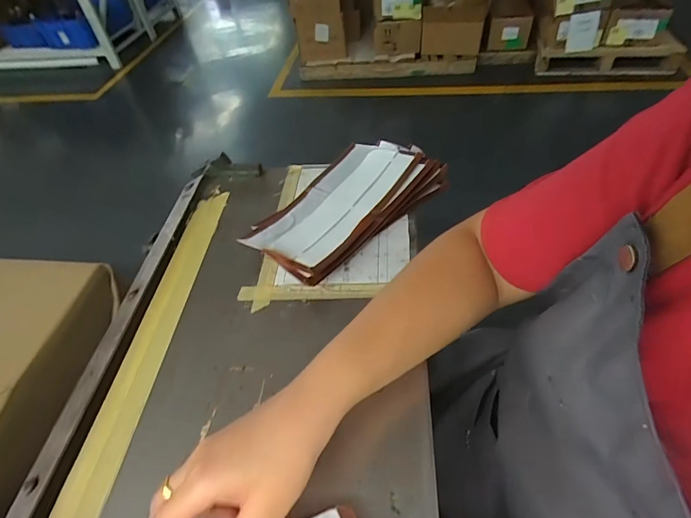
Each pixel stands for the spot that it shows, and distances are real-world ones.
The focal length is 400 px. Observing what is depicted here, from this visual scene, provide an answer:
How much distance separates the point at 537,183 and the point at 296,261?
22.4 centimetres

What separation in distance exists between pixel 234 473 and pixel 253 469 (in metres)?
0.010

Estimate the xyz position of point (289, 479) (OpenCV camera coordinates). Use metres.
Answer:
(-0.032, 0.127, 0.227)

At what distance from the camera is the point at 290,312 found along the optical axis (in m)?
0.395

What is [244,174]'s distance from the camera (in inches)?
21.77

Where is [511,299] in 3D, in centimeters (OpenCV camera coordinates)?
(14.6, 3.5, 34.9)

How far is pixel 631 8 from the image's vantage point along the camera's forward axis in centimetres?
182.4

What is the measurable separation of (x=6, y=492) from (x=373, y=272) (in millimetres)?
518

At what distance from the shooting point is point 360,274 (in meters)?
0.418

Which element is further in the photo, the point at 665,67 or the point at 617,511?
the point at 665,67

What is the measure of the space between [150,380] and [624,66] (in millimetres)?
2455

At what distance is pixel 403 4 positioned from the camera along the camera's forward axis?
1.754 m

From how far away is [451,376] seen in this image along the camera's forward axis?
1.642 ft

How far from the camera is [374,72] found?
2.522 m

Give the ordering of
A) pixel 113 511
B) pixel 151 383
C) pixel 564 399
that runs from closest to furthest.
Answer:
pixel 564 399 → pixel 113 511 → pixel 151 383

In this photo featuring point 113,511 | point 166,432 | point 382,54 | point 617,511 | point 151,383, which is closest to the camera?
point 617,511

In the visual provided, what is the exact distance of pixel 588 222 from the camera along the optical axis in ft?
0.822

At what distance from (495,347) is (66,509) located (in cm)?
45.4

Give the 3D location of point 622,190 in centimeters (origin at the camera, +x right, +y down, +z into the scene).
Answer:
(16.0, -4.0, 22.9)

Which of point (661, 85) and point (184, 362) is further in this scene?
point (661, 85)

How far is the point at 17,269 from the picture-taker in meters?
0.680

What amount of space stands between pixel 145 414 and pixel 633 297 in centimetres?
36.4
